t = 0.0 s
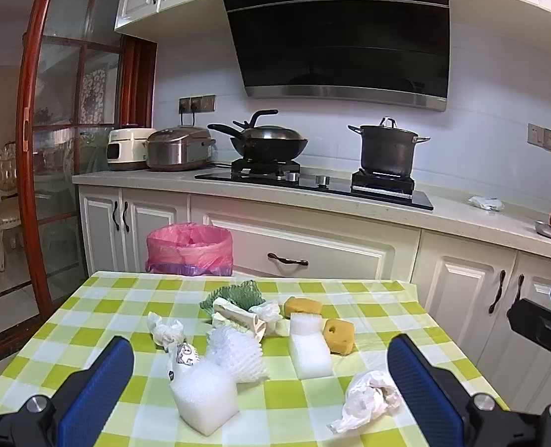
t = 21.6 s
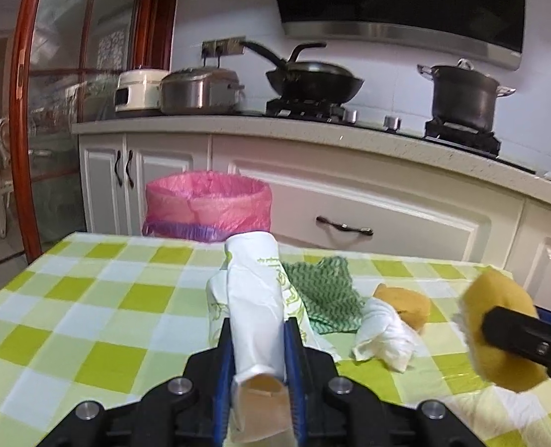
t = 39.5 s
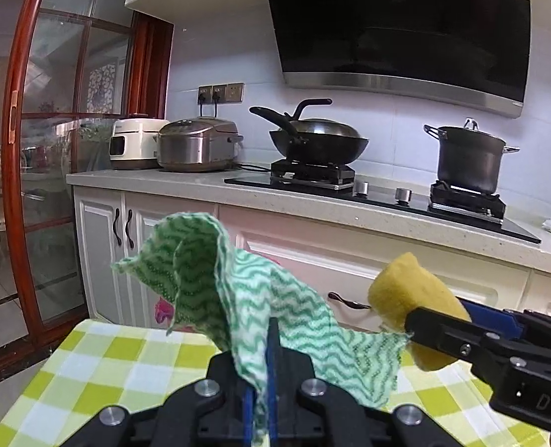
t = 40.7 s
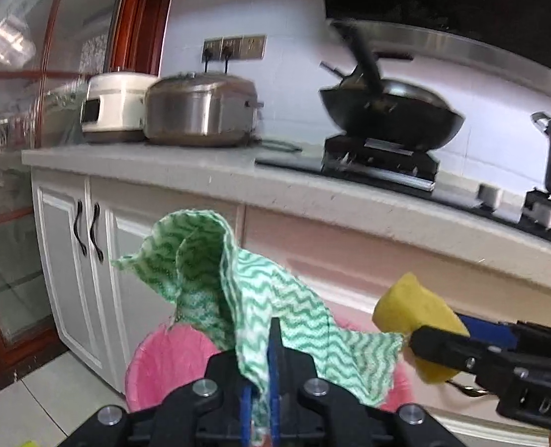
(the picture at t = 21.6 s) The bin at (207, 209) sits 47.9 centimetres from the camera.
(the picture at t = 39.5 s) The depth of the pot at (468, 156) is 65.8 centimetres.
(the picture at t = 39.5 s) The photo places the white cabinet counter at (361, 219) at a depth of 57.7 centimetres.
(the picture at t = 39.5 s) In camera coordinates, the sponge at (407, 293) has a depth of 14.6 centimetres.
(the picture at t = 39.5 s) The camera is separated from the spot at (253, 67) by 124.5 centimetres.
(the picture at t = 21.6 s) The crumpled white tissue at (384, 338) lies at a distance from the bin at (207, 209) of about 33.3 centimetres.
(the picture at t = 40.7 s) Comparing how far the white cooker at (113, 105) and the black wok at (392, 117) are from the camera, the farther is the white cooker.
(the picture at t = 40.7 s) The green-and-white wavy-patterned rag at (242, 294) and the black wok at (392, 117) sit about 47.1 centimetres from each other.
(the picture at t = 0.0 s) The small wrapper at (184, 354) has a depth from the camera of 35.4 centimetres.
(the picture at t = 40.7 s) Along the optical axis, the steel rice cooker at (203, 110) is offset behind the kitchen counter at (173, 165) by 27.7 centimetres.
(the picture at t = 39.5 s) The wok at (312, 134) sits 77.9 centimetres from the camera.
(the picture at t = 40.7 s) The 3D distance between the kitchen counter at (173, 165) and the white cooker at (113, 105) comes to 54.7 centimetres.
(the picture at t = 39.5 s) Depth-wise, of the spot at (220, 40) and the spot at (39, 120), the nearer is the spot at (39, 120).
